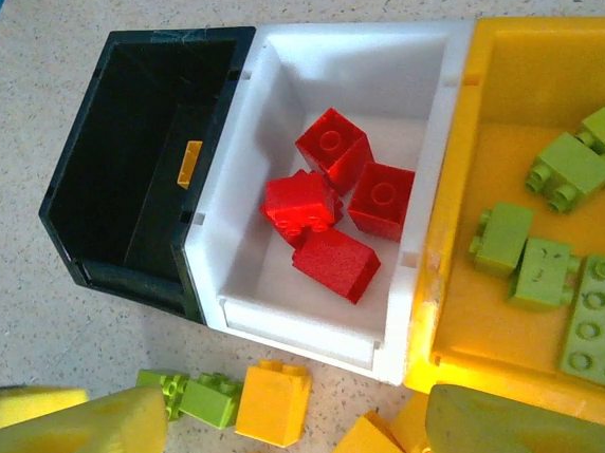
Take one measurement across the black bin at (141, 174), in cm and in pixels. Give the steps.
Real size ≈ 18.2 cm
Edge pixels: (116, 295), (163, 31)
Apparent size = √((163 − 116)² + (295 − 31)²) = 268 px
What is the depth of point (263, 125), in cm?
25.5
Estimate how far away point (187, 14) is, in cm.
38.6
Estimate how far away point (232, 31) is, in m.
0.252
